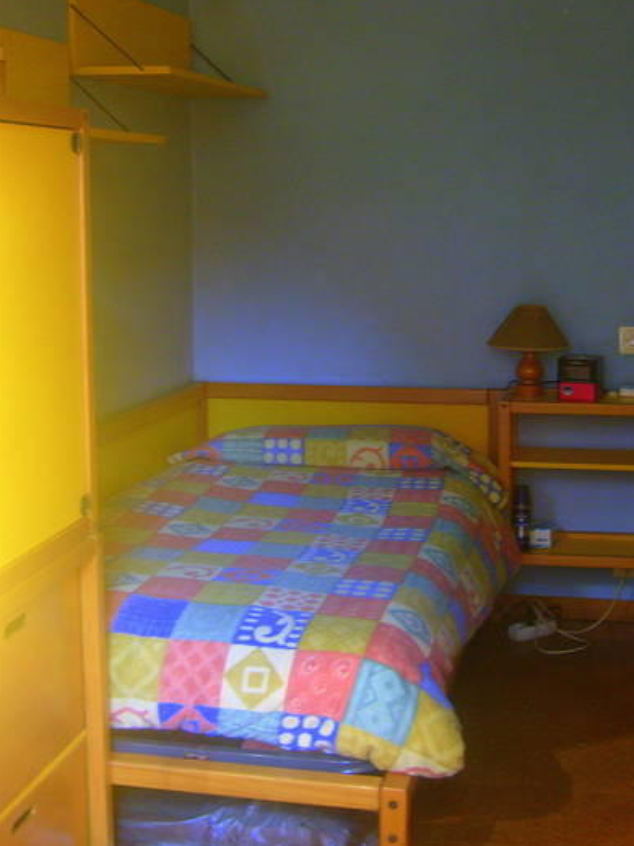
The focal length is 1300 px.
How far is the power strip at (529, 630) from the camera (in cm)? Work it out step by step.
Endpoints: (507, 634), (557, 626)
True span ≈ 15.8 cm
Span in the image = √((557 - 507)² + (634 - 626)²) = 51 px
Depth = focal length × true span / span in the image = 1300 × 15.8 / 51 = 402.7 cm
